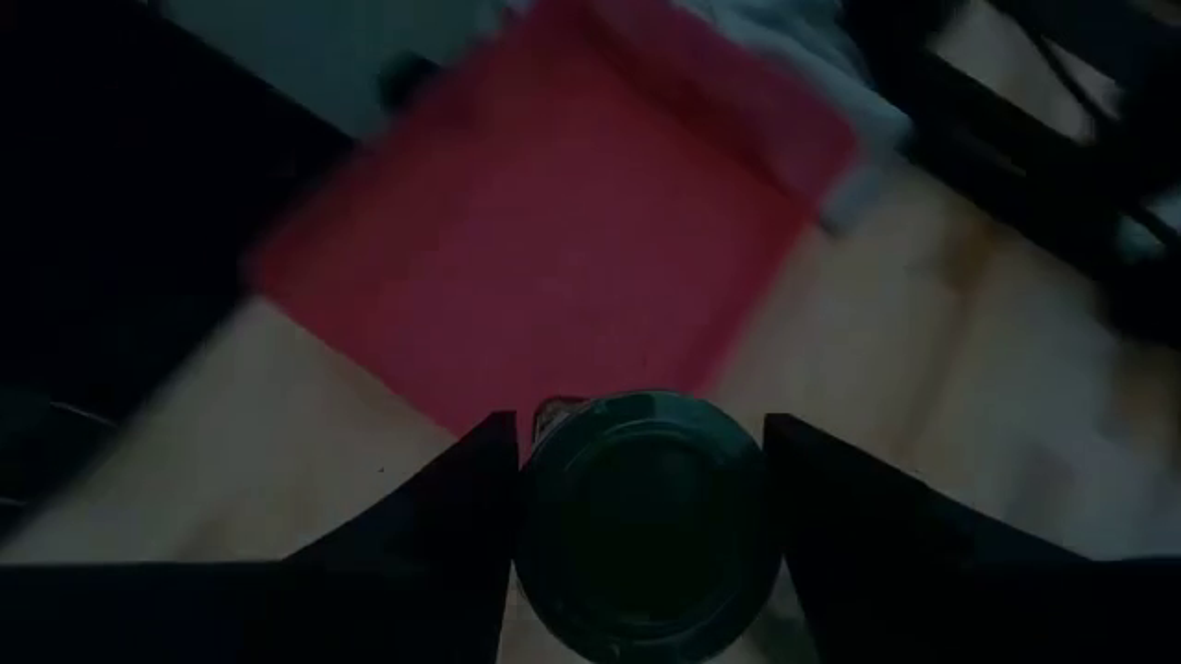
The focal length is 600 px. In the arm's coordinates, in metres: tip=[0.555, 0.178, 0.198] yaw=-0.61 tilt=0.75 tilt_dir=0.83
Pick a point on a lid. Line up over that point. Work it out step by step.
Lid: pixel (637, 484)
Going straight down, the gripper lands at: (651, 437)
Gap right in the image ≈ -0.004 m
Gap up in the image ≈ -0.010 m
Image right, in the arm's axes = (cos(yaw), sin(yaw)) = (cos(-0.61), sin(-0.61)) = (0.820, -0.573)
Image up, in the arm's axes = (-sin(yaw), cos(yaw)) = (0.573, 0.820)
Move = gap right · image right + gap up · image up = -0.004 · (0.820, -0.573) + (-0.010) · (0.573, 0.820) = (-0.009, -0.006) m
New position = tip + move = (0.555, 0.178) + (-0.009, -0.006) = (0.546, 0.172) m
Length of the move = √((-0.009)² + (-0.006)²) = 0.011 m
Lined up to begin with (within 0.02 m)? 0.011 < 0.02, so yes
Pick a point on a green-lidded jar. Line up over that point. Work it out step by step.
Green-lidded jar: pixel (637, 526)
Going straight down, the gripper lands at: (651, 437)
Gap right in the image ≈ -0.004 m
Gap up in the image ≈ -0.016 m
Image right, in the arm's axes = (cos(yaw), sin(yaw)) = (cos(-0.61), sin(-0.61)) = (0.820, -0.573)
Image up, in the arm's axes = (-sin(yaw), cos(yaw)) = (0.573, 0.820)
Move = gap right · image right + gap up · image up = -0.004 · (0.820, -0.573) + (-0.016) · (0.573, 0.820) = (-0.012, -0.011) m
New position = tip + move = (0.555, 0.178) + (-0.012, -0.011) = (0.543, 0.167) m
Length of the move = √((-0.012)² + (-0.011)²) = 0.016 m
Lined up to begin with (within 0.02 m)? 0.016 < 0.02, so yes
